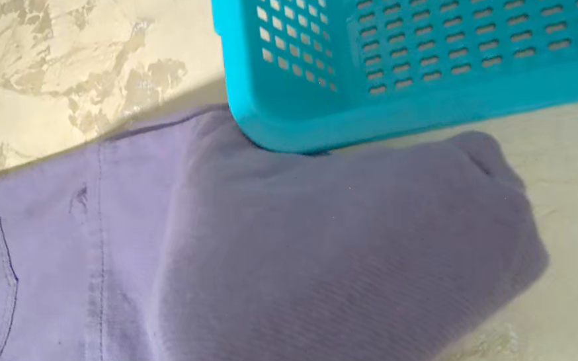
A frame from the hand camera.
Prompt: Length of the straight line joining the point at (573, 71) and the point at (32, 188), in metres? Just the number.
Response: 0.392

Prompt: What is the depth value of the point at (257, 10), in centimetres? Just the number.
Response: 22.5

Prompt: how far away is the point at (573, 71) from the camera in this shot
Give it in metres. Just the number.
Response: 0.166

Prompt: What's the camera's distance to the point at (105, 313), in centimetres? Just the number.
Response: 33.0

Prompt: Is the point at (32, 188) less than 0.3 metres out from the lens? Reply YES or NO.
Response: NO

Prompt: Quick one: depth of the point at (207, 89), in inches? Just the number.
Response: 13.1

